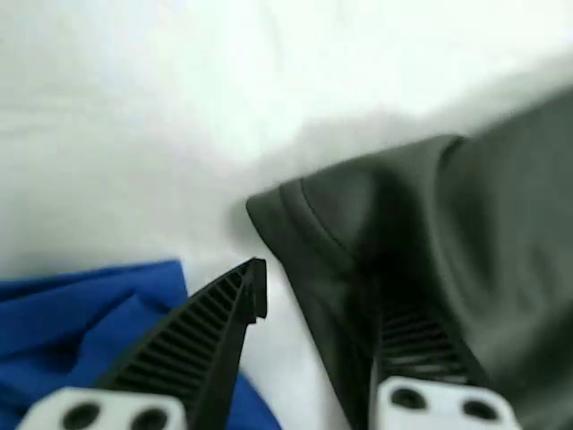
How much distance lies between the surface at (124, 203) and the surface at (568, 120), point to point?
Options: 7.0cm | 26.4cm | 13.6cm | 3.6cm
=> 13.6cm
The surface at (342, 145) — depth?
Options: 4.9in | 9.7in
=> 4.9in
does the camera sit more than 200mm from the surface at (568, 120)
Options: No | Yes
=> No
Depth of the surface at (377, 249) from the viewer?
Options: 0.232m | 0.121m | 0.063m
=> 0.121m
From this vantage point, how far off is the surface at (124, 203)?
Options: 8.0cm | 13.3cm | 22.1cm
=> 13.3cm
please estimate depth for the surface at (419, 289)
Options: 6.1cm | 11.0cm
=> 11.0cm
